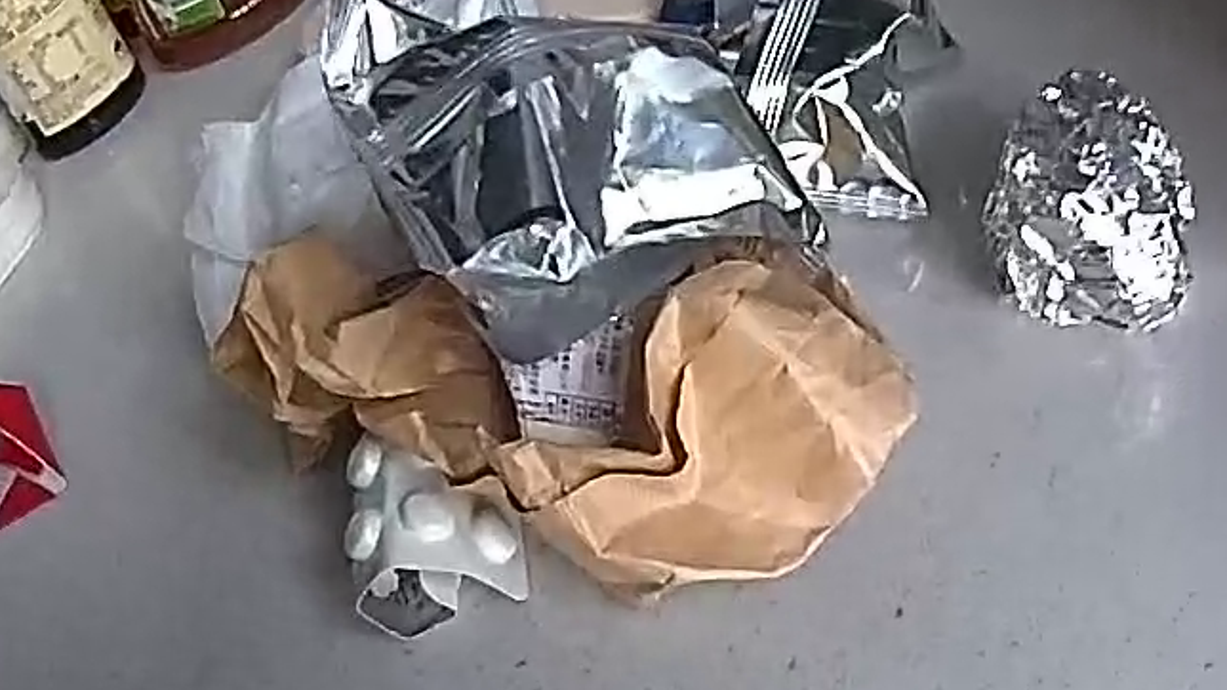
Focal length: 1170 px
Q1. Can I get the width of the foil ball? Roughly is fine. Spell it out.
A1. Thirty-eight millimetres

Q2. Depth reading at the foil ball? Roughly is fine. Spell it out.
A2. One hundred ninety-eight millimetres

